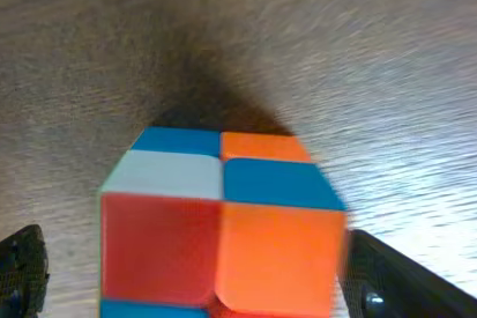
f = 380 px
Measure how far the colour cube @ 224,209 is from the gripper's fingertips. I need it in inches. Looks like 1.0 inches.
